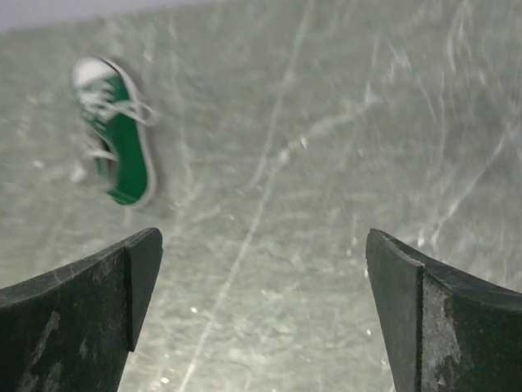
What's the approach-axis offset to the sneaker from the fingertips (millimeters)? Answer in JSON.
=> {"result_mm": 289}
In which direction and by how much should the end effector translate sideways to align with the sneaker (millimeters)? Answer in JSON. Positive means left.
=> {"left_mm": 217}
